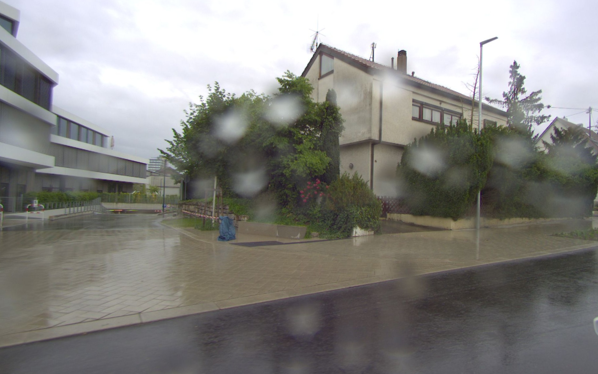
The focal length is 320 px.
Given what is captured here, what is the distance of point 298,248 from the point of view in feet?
41.4

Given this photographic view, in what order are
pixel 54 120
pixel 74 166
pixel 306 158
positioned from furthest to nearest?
pixel 74 166
pixel 54 120
pixel 306 158

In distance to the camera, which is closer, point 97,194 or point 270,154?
point 270,154

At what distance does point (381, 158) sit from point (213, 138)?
8425 millimetres

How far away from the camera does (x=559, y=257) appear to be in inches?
687

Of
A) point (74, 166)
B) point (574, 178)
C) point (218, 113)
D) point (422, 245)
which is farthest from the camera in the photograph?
point (74, 166)

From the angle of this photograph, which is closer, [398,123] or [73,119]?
[398,123]

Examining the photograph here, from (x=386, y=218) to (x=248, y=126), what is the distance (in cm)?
754

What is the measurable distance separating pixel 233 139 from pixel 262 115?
86.9 inches

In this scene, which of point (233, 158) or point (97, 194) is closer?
point (233, 158)

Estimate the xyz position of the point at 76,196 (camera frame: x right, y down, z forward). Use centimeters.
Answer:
(-2821, 114, 4073)

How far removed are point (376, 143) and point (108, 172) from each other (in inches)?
2229

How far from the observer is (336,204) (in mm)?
11487

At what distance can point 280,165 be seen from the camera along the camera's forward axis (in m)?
12.8

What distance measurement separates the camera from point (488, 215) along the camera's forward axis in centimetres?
1523

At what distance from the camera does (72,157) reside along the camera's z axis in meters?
49.6

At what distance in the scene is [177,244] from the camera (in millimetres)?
8907

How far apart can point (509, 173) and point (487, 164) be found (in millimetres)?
1308

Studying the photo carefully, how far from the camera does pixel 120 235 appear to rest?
34.5 ft

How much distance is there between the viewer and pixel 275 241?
11158 mm

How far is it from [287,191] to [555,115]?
127 feet

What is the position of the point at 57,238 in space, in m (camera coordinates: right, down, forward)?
(-7.40, 1.52, 9.86)

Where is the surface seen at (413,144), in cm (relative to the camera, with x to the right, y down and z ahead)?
(519, -184, 1474)
